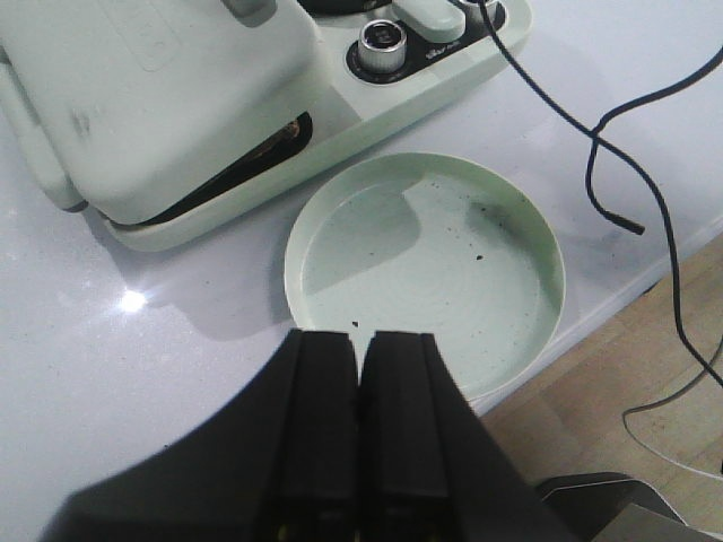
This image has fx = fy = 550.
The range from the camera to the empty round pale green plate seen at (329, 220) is 40 cm.
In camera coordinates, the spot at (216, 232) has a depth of 40 cm.
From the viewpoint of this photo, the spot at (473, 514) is 7 cm away.
